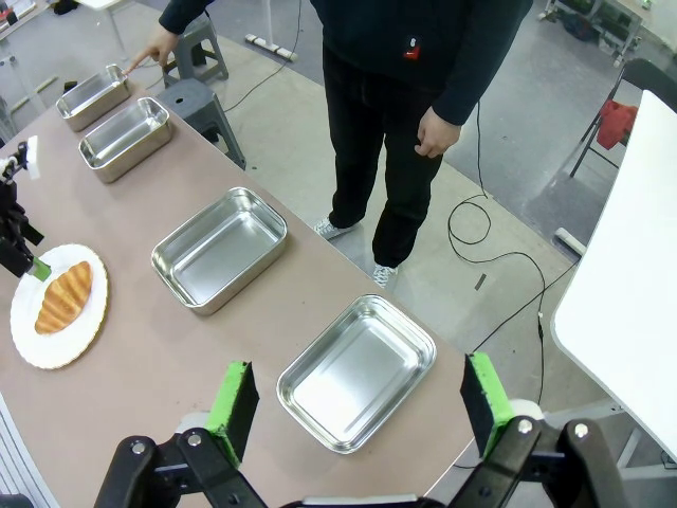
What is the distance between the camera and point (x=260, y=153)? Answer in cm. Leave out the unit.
187.8
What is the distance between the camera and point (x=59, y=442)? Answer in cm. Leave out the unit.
41.3
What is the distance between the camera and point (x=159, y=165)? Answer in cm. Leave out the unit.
65.6
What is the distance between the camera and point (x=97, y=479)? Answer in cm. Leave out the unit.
39.6
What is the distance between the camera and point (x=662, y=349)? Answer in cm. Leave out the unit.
51.5
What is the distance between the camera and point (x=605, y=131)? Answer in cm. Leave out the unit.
156.0
